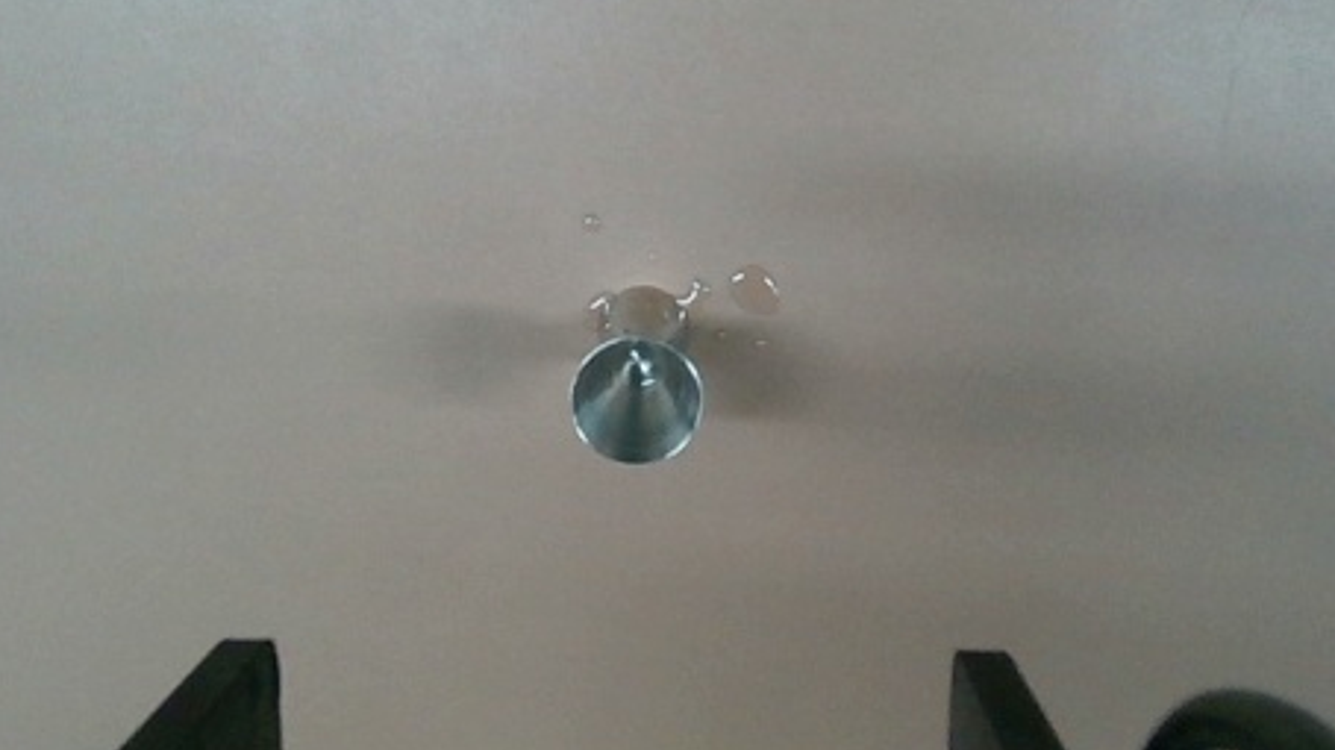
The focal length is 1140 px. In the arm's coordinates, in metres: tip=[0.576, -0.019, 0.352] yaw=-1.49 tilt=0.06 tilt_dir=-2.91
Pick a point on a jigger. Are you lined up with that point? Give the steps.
Jigger: at (636, 398)
Going straight down, the gripper lands at: (652, 342)
Gap right in the picture ~ -0.006 m
Gap up in the picture ~ -0.020 m
Picture right, in the arm's axes = (cos(yaw), sin(yaw)) = (cos(-1.49), sin(-1.49)) = (0.081, -0.997)
Picture up, in the arm's axes = (-sin(yaw), cos(yaw)) = (0.997, 0.081)
Move = gap right * picture right + gap up * picture up = -0.006 * (0.081, -0.997) + (-0.020) * (0.997, 0.081) = (-0.020, 0.004) m
Target = tip + move = (0.576, -0.019) + (-0.020, 0.004) = (0.556, -0.015) m
Distance to move = sqrt((-0.020)**2 + 0.004**2) = 0.02040 m
Lined up (within 0.02 m)? 0.02040 >= 0.02, so no
